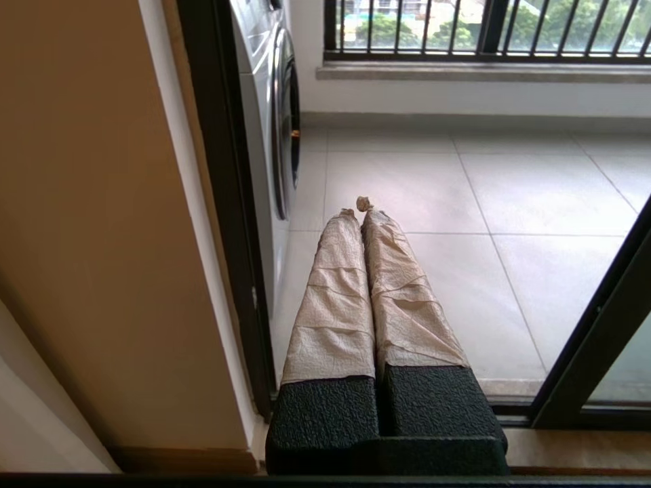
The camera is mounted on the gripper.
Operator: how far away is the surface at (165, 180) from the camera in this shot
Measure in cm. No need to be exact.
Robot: Approx. 46 cm.
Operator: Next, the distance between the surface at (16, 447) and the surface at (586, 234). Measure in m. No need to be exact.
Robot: Approx. 1.69 m.
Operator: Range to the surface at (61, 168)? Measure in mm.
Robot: Approx. 453 mm.
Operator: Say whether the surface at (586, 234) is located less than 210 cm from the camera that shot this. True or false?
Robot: True.
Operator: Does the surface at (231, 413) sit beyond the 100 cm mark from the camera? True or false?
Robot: False.
